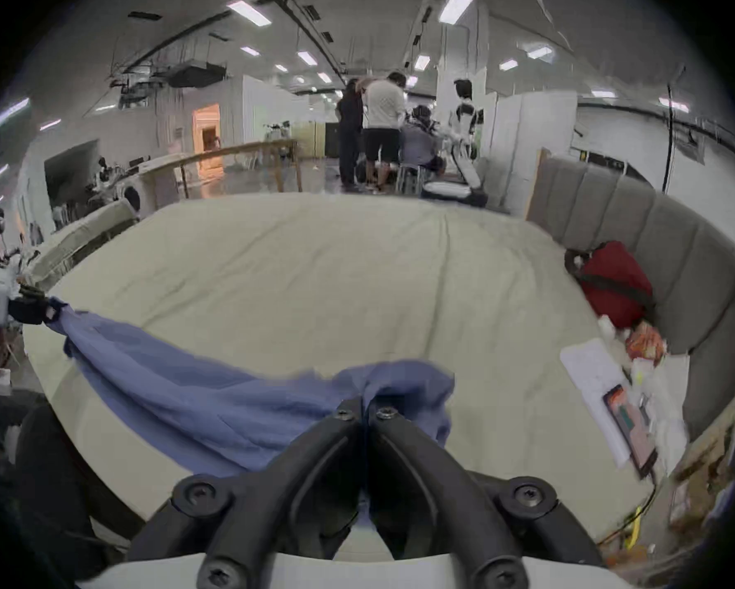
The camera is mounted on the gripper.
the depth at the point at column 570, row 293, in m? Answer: Close to 0.428 meters.
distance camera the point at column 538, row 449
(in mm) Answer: Around 173 millimeters.
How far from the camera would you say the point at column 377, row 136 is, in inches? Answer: 95.7 inches, roughly.
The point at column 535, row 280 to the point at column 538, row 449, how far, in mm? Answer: Straight line: 406 millimeters.
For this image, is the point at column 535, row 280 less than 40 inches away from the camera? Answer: yes
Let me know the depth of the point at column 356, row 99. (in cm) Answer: Approximately 213.9 centimeters.
